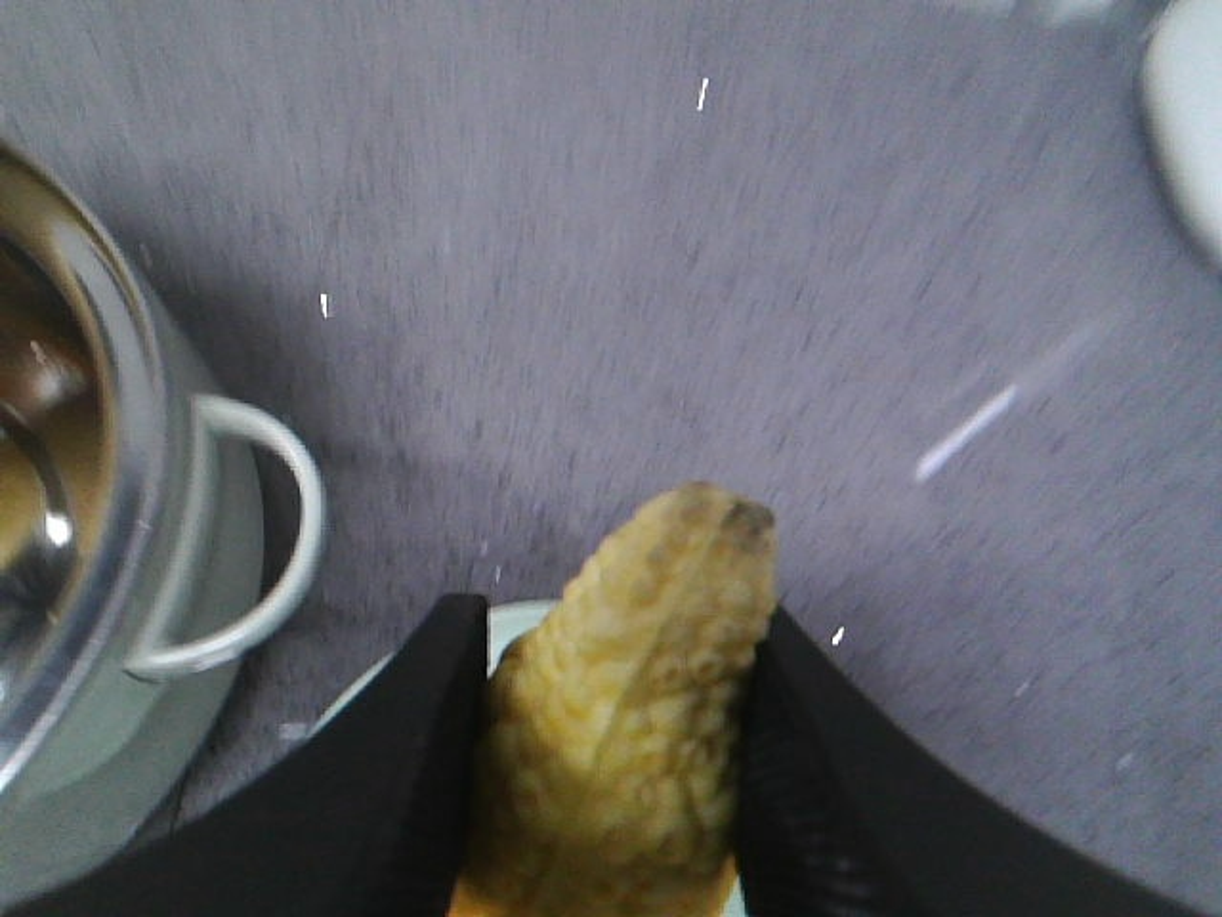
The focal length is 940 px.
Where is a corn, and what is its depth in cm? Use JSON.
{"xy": [604, 801], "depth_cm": 8.8}
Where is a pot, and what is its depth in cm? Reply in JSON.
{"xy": [134, 610], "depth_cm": 21.9}
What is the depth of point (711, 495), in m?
0.106
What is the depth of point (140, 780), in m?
0.279
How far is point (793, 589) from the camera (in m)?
0.373
